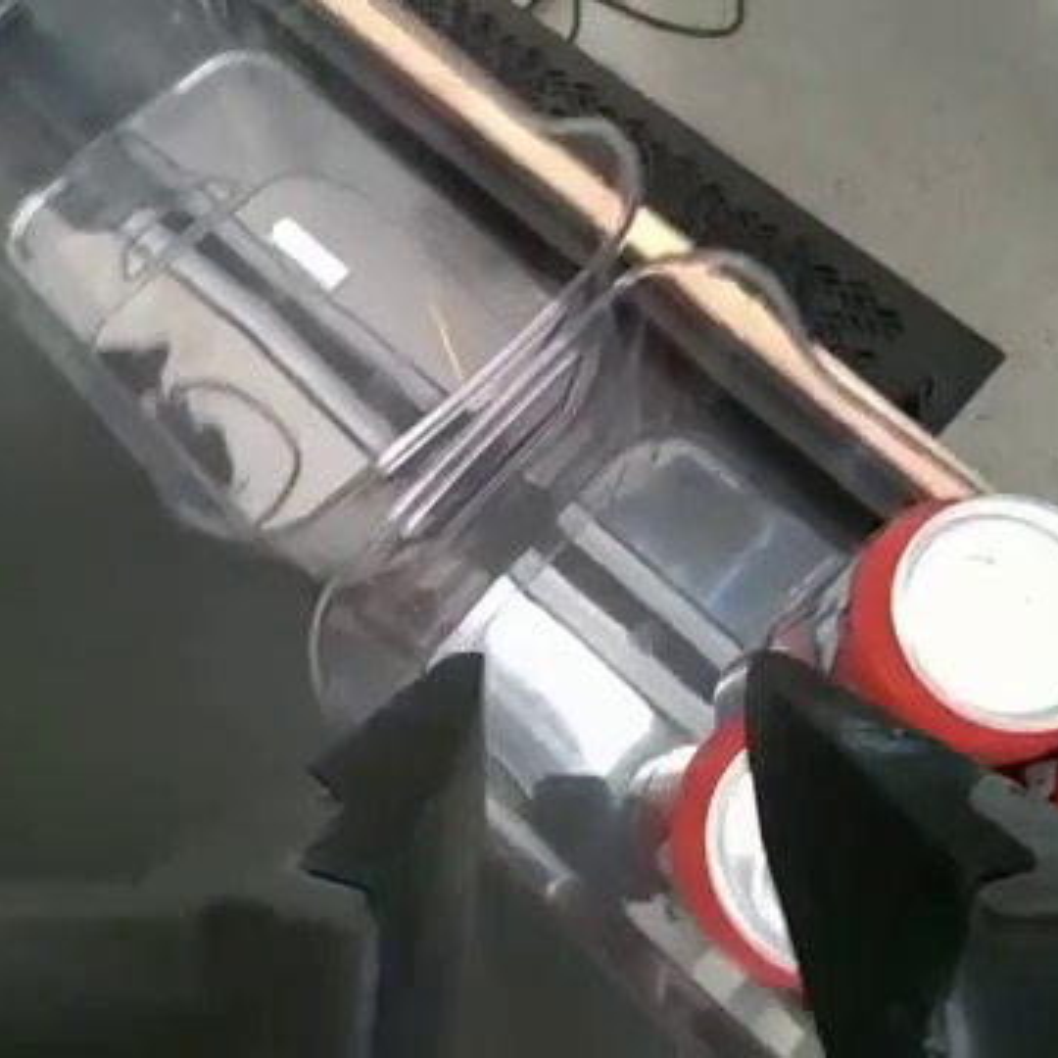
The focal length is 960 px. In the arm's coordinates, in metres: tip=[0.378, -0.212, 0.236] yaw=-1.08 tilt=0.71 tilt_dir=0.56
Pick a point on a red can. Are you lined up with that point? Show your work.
Red can: pixel (724, 853)
Where the gripper would land, going straight down: (591, 818)
Offset right in the picture ≈ 0.027 m
Offset up in the picture ≈ -0.015 m
Picture right, in the arm's axes = (cos(yaw), sin(yaw)) = (cos(-1.08), sin(-1.08)) = (0.471, -0.882)
Picture up, in the arm's axes = (-sin(yaw), cos(yaw)) = (0.882, 0.471)
Move = offset right * picture right + offset up * picture up = 0.027 * (0.471, -0.882) + (-0.015) * (0.882, 0.471) = (-0.001, -0.031) m
Target = tip + move = (0.378, -0.212) + (-0.001, -0.031) = (0.377, -0.243) m
Distance to move = sqrt((-0.001)^2 + (-0.031)^2) = 0.031 m
Lined up (within 0.02 m)? 0.031 >= 0.02, so no
